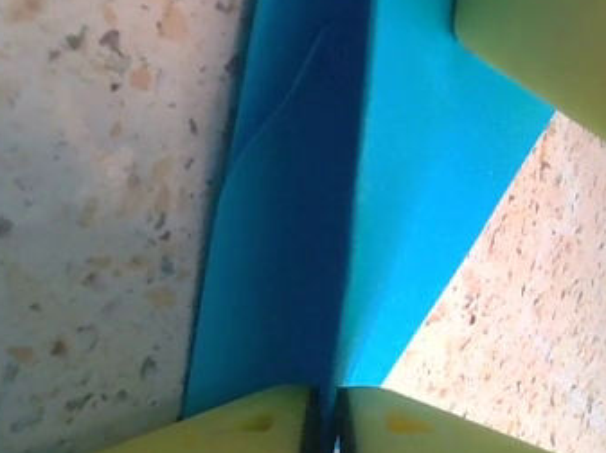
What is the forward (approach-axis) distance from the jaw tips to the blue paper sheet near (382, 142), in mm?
18 millimeters in the pointing direction.
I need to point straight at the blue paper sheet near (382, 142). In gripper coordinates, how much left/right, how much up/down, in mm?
You'd move 7 millimeters to the right and 32 millimeters up.
